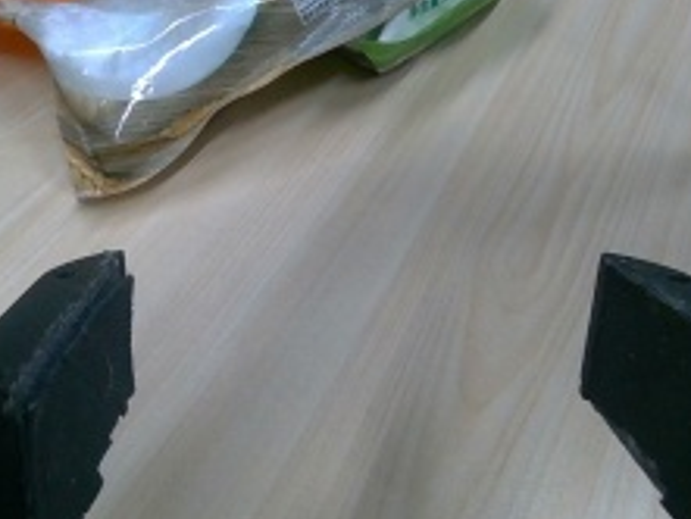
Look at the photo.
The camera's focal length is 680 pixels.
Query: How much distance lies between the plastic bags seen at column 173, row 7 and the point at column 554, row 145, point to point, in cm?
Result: 15.1 centimeters
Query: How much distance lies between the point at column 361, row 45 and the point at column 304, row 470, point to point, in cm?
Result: 16.0 centimeters
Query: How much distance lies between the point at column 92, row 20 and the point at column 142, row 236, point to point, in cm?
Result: 8.4 centimeters
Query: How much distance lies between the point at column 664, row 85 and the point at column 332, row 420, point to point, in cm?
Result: 21.3 centimeters
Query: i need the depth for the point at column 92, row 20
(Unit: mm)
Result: 237 millimeters
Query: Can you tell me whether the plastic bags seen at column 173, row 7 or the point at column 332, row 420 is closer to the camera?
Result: the point at column 332, row 420
